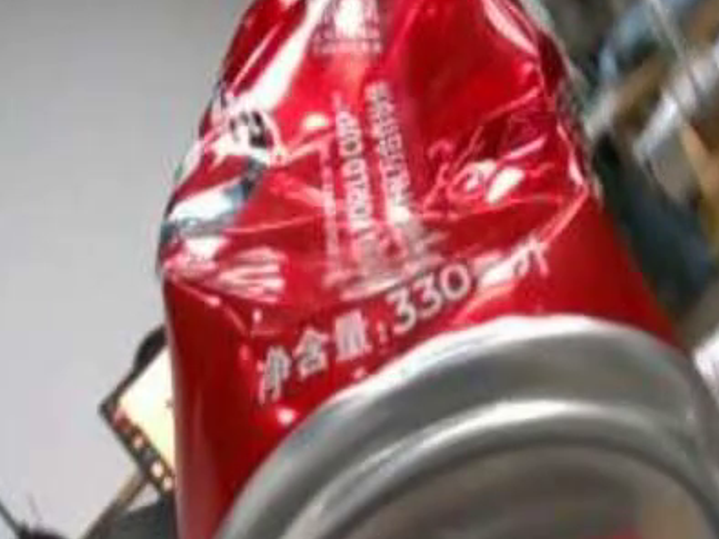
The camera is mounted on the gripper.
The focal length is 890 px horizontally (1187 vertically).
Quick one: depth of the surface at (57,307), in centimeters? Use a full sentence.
Along the camera's viewing axis, the surface at (57,307) is 313.7 centimeters out.

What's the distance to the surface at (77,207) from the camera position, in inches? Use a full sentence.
Looking through the camera, the surface at (77,207) is about 135.5 inches away.

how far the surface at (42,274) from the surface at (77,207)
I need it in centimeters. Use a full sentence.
As the crow flies, the surface at (42,274) to the surface at (77,207) is 34.0 centimeters.

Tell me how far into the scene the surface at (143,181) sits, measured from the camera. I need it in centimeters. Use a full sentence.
The range from the camera to the surface at (143,181) is 377.4 centimeters.

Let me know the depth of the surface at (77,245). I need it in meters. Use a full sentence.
The camera is separated from the surface at (77,245) by 3.345 meters.

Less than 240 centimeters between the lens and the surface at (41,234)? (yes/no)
No

